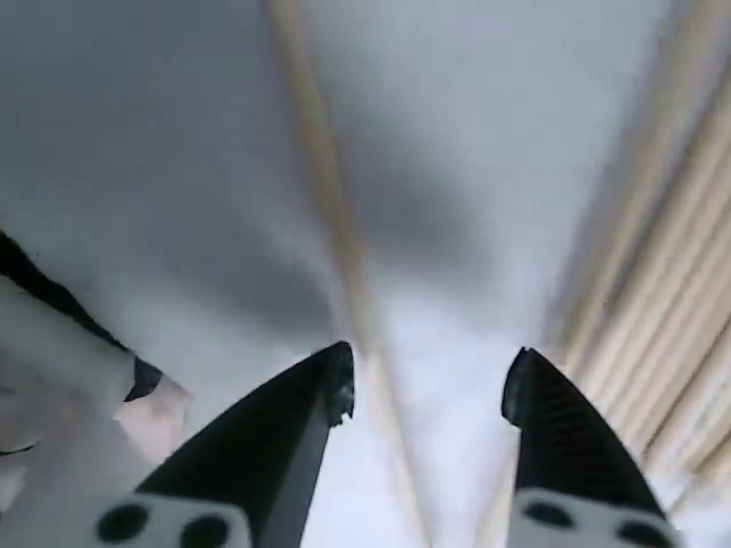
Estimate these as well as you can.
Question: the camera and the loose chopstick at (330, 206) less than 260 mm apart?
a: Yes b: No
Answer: a: Yes

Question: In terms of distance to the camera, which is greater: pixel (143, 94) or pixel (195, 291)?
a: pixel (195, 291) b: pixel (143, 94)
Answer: a: pixel (195, 291)

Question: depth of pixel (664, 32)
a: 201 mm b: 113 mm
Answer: b: 113 mm

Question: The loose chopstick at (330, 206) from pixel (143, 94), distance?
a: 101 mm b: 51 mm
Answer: b: 51 mm

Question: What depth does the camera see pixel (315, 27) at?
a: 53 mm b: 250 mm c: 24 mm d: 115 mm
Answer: d: 115 mm

